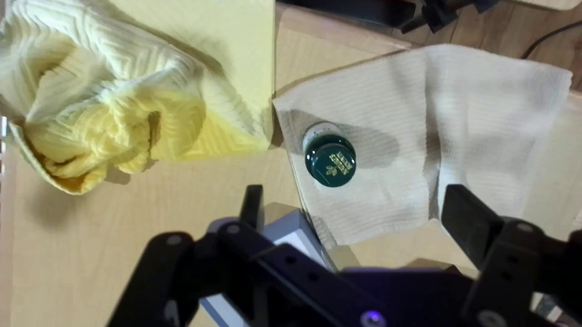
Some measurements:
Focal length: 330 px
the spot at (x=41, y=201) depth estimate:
16.7 in
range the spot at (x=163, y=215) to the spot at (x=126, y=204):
1.9 in
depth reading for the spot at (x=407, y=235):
17.5 in
